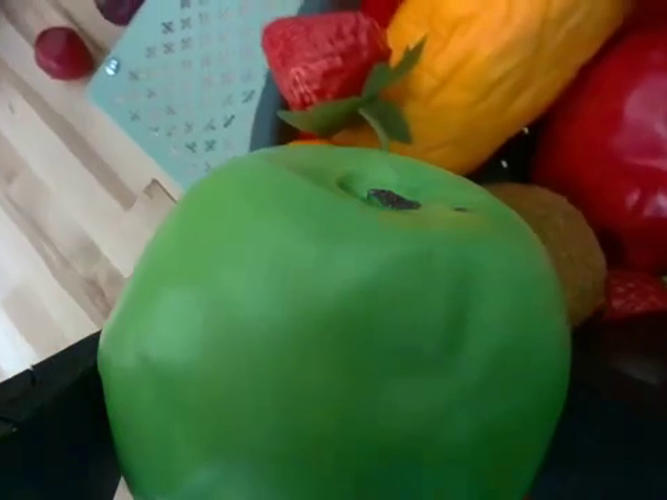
(1) To reach the strawberry located at (330, 54), how far do I go left or right, up or down, forward or back (cm)? Format: JSON Positive means left and up and forward.
Solution: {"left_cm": 0, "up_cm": 6, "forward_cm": 2}
(2) How far forward must the end effector still travel before its fingertips draw even with the red apple located at (642, 139) (cm)? Format: JSON
Solution: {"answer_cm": 2}
(3) To point the jaws dead-on at the red apple located at (642, 139), how much should they move horizontally and vertically in the end effector's frame (cm)? Format: JSON Positive means left and up.
Solution: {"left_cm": -9, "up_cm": 4}
(4) Distance, please: fingertips to the green apple located at (335, 320). [cm] Format: JSON
Solution: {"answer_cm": 5}
